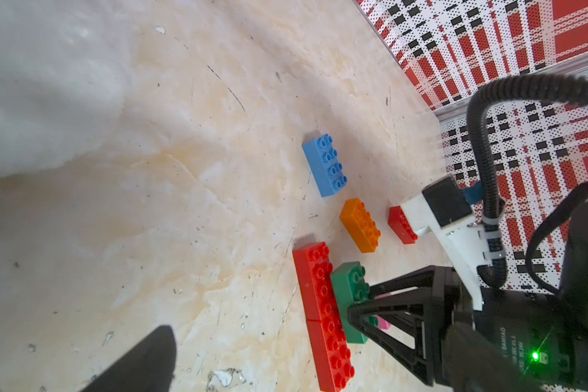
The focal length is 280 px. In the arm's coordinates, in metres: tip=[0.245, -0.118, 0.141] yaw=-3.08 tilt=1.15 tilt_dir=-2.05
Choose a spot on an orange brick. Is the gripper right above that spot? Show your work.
Orange brick: pixel (360, 225)
Spot straight below the gripper: (151, 330)
Offset right in the picture ≈ 0.217 m
Offset up in the picture ≈ 0.107 m
Picture right, in the arm's axes = (cos(yaw), sin(yaw)) = (cos(-3.08), sin(-3.08)) = (-0.998, -0.062)
Picture up, in the arm's axes = (-sin(yaw), cos(yaw)) = (0.062, -0.998)
Move = offset right * picture right + offset up * picture up = 0.217 * (-0.998, -0.062) + 0.107 * (0.062, -0.998) = (-0.210, -0.120) m
Target = tip + move = (0.245, -0.118) + (-0.210, -0.120) = (0.035, -0.238) m
Distance to move = sqrt((-0.210)^2 + (-0.120)^2) = 0.242 m
Lined up (within 0.02 m)? 0.242 >= 0.02, so no
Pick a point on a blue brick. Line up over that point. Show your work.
Blue brick: pixel (325, 164)
Spot straight below the gripper: (151, 330)
Offset right in the picture ≈ 0.145 m
Offset up in the picture ≈ 0.157 m
Picture right, in the arm's axes = (cos(yaw), sin(yaw)) = (cos(-3.08), sin(-3.08)) = (-0.998, -0.062)
Picture up, in the arm's axes = (-sin(yaw), cos(yaw)) = (0.062, -0.998)
Move = offset right * picture right + offset up * picture up = 0.145 * (-0.998, -0.062) + 0.157 * (0.062, -0.998) = (-0.135, -0.166) m
Target = tip + move = (0.245, -0.118) + (-0.135, -0.166) = (0.110, -0.284) m
Distance to move = sqrt((-0.135)^2 + (-0.166)^2) = 0.214 m
Lined up already (within 0.02 m)? 0.214 >= 0.02, so no
